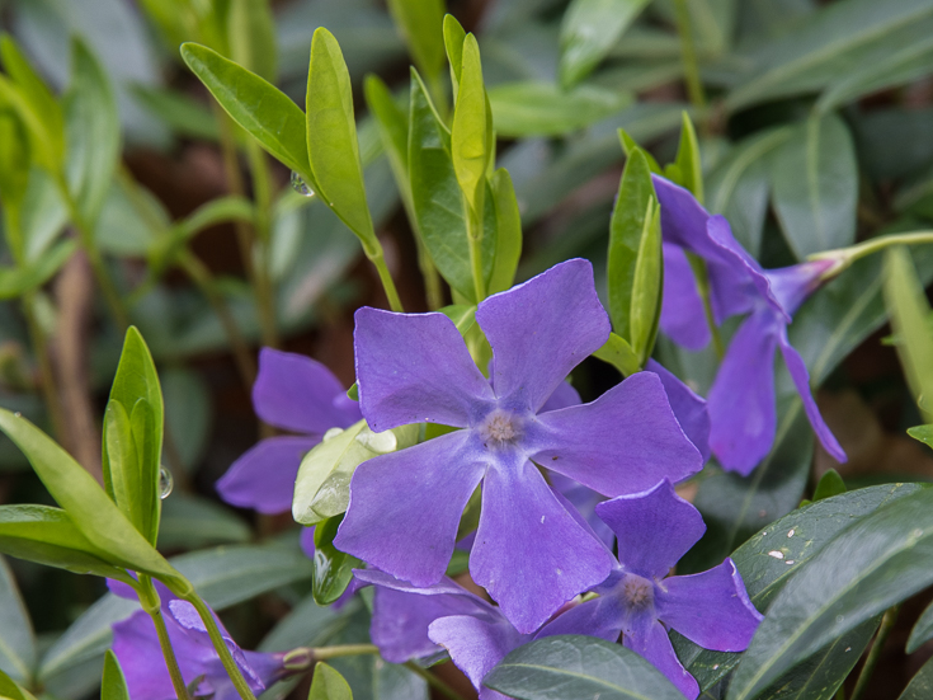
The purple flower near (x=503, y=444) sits 20 cm from the camera.
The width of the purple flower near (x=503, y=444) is 4 cm.
